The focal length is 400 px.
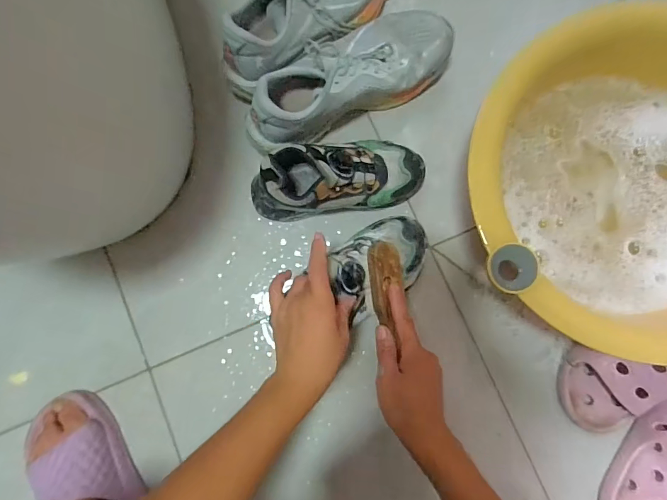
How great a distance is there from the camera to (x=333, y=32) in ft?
1.710

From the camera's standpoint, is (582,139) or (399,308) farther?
(582,139)

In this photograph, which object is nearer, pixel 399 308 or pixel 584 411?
pixel 399 308

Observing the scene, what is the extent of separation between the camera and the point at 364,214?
1.811 feet

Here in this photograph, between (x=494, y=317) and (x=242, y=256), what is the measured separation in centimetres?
33.8

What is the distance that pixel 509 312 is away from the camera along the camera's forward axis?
0.510 meters

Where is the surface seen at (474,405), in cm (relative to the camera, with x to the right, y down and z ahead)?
(17.5, 19.3, 49.5)

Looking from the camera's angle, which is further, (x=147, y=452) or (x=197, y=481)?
(x=147, y=452)

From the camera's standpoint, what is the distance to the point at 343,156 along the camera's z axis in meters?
0.457

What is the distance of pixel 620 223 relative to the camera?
469 millimetres

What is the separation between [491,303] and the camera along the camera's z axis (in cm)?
51.3

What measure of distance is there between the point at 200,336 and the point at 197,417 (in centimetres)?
9.9

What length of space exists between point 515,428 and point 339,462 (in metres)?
0.222

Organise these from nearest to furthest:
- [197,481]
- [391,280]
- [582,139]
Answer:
[197,481]
[391,280]
[582,139]

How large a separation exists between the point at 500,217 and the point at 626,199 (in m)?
0.192

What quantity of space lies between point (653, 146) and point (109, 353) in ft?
2.329

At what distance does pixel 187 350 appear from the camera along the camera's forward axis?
511mm

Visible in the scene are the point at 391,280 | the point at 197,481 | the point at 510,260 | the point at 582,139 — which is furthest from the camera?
the point at 582,139

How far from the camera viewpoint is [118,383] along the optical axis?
508 mm

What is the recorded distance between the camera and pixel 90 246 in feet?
1.578

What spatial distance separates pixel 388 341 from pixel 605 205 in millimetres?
315

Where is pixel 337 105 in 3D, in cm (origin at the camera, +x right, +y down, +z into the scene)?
(0.5, -17.1, 47.4)

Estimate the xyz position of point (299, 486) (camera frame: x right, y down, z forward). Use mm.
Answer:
(-42, 293, 493)
